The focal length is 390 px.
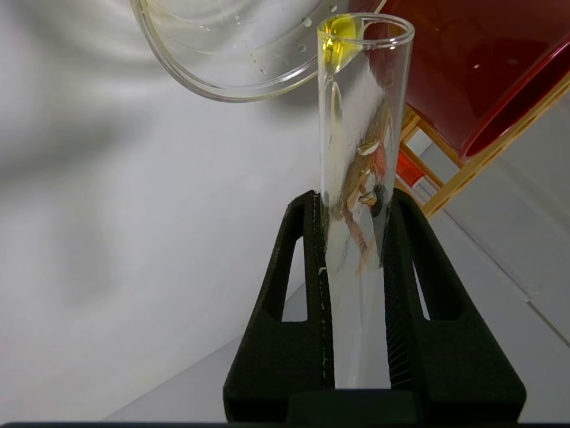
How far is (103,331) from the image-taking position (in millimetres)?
305

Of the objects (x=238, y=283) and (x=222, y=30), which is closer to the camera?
(x=222, y=30)

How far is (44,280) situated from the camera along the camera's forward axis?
0.204 m

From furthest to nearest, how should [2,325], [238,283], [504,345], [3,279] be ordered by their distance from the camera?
[504,345], [238,283], [2,325], [3,279]

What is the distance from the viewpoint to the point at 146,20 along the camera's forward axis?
0.125 meters

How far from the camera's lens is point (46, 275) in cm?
20.3

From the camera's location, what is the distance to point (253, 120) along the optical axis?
0.213 meters

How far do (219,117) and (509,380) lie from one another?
0.161 metres

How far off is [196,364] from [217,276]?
0.342m

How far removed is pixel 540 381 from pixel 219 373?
484 mm

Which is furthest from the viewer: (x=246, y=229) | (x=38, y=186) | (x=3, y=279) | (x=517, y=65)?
(x=246, y=229)

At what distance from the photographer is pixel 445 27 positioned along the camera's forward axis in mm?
148

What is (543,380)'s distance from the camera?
1.570 ft

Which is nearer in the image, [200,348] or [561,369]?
[561,369]

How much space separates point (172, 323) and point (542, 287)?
443 mm

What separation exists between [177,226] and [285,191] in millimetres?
102

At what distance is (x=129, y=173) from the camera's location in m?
0.184

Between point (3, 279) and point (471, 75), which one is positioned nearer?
point (471, 75)

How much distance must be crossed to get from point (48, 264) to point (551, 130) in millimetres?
497

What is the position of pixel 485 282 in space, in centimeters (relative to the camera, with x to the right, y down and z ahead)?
(27.4, 9.3, 50.4)

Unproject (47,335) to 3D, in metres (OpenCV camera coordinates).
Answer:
(-0.147, 0.076, 0.252)

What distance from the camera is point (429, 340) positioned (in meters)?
0.108

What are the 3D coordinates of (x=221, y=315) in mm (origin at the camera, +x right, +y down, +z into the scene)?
(-83, 134, 516)
